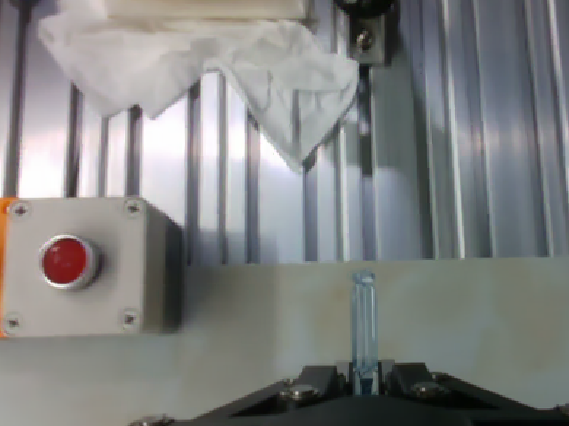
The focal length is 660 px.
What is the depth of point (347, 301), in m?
0.438
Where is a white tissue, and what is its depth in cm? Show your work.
Position in the image: (133, 63)
Edge pixels: (43, 21), (343, 112)
Size in pixels = √((343 - 43)² + (112 - 21)²) = 313 px
Physical size ≈ 21.5 cm
Depth = focal length × physical size / size in pixels = 660 × 21.5 / 313 = 45.3 cm
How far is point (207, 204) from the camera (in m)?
0.449
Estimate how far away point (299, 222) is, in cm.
45.0
